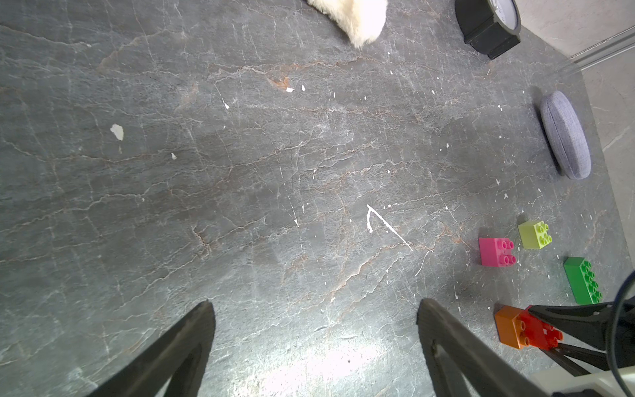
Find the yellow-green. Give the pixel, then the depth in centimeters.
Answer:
(534, 233), 31.4 centimeters

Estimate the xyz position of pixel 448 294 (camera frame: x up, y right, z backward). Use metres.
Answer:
(-0.108, 0.145, -0.245)

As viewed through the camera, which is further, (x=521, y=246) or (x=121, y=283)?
(x=521, y=246)

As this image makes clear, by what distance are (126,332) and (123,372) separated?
0.306ft

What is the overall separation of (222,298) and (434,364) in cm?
12.9

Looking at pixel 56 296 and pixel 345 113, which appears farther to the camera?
pixel 345 113

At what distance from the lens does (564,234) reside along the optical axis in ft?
1.291

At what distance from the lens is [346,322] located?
0.616 ft

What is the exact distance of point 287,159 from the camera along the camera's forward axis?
0.622ft

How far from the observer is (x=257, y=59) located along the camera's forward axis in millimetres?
194

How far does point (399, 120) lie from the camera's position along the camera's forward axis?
25.7cm

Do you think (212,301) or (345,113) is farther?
(345,113)

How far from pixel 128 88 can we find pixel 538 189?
0.560 m

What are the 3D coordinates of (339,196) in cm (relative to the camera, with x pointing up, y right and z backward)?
(-0.5, 2.1, -20.5)

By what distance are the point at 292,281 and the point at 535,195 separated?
1.425ft

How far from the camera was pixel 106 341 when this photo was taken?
12.5 cm

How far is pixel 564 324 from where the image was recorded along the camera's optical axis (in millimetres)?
224

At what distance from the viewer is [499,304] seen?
281mm

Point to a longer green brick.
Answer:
(582, 280)
